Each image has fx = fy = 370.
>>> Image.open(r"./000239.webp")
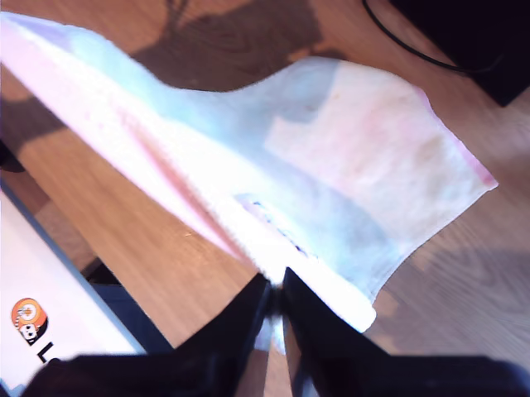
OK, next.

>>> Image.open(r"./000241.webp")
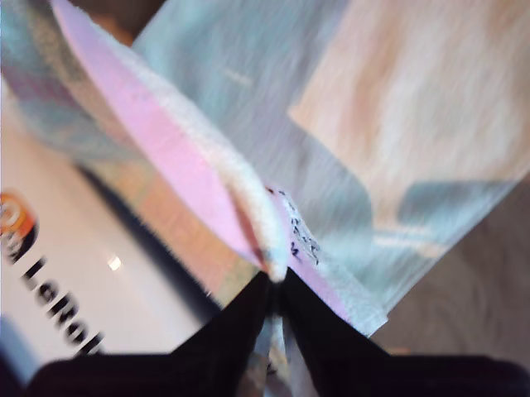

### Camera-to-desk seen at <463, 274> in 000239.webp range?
39.1 cm from the camera.

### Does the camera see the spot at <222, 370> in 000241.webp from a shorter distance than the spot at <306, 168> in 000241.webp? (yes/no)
yes

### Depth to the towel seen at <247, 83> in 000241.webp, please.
I'd estimate 24.7 cm.

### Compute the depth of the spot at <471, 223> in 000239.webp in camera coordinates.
I'd say 39.9 cm.

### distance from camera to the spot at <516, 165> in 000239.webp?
Looks like 40.6 cm.

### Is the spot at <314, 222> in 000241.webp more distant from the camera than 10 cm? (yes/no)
yes

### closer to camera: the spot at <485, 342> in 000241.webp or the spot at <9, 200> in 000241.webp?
Closer: the spot at <485, 342> in 000241.webp

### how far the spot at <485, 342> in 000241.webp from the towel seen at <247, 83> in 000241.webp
I get 22.0 cm.

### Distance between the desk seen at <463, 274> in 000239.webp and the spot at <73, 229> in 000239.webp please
Around 42.9 cm, point to point.

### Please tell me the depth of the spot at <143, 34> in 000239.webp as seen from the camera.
Depth: 45.9 cm.

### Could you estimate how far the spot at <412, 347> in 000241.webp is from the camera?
Depth: 23.6 cm.

